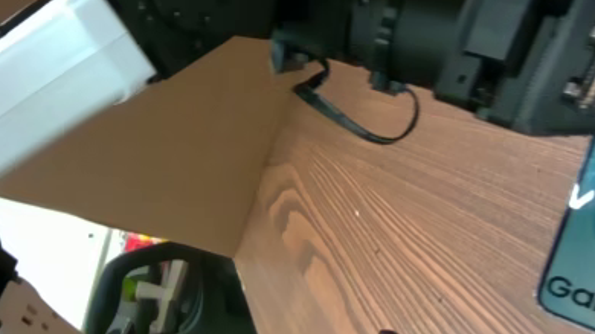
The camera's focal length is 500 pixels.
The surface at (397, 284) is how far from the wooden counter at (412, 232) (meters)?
approx. 0.048 meters
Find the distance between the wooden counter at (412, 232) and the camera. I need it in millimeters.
approx. 445 millimeters
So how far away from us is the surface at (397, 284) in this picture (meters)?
approx. 0.446 meters
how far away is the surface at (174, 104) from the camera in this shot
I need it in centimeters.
approx. 84.4 centimeters
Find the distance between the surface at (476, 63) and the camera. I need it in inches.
approx. 7.5 inches
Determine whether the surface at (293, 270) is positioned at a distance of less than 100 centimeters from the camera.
yes
